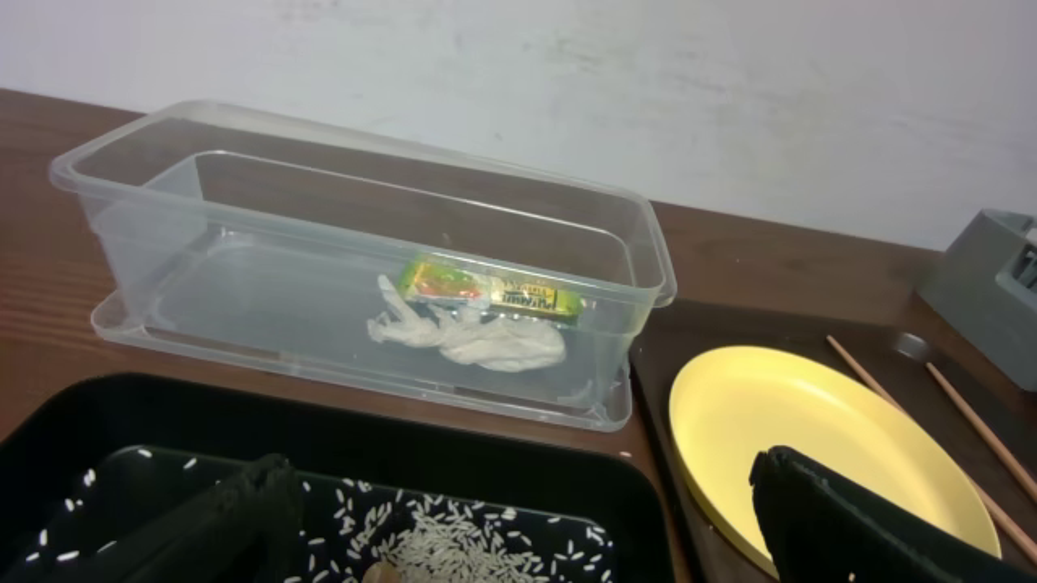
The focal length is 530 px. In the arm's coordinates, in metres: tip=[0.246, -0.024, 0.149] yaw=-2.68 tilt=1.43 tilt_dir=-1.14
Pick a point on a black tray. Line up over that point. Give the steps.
Black tray: pixel (120, 413)
Where the gripper would land: below the image
Gap right in the image ≈ -0.156 m
Gap up in the image ≈ 0.103 m
Image right, in the arm's axes = (cos(yaw), sin(yaw)) = (cos(-2.68), sin(-2.68)) = (-0.895, -0.445)
Image up, in the arm's axes = (-sin(yaw), cos(yaw)) = (0.445, -0.895)
Move = gap right × image right + gap up × image up = -0.156 × (-0.895, -0.445) + 0.103 × (0.445, -0.895) = (0.185, -0.023) m
Target = tip + move = (0.246, -0.024) + (0.185, -0.023) = (0.431, -0.047) m
Length of the move = √(0.185² + (-0.023)²) = 0.186 m
Lined up already (within 0.02 m)? 0.186 ≥ 0.02, so no
